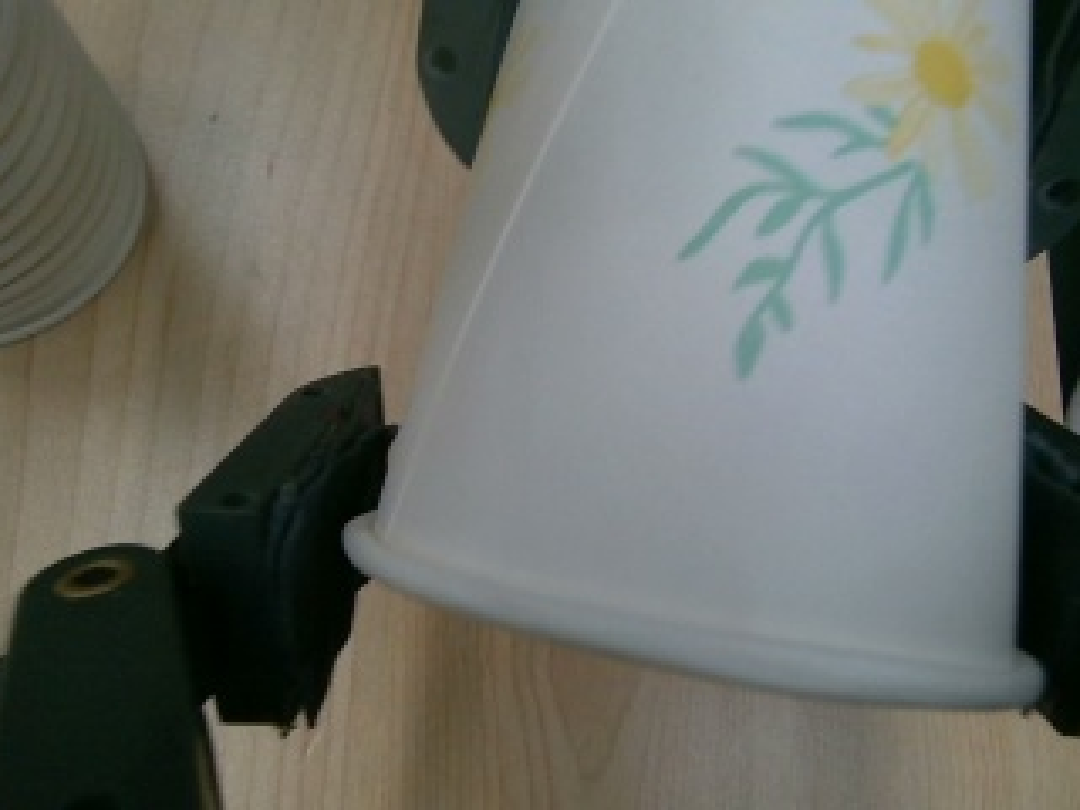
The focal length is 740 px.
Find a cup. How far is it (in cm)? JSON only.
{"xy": [730, 420], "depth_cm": 5.6}
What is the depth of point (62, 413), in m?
0.148
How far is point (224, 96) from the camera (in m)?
0.168
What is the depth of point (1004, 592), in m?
0.063
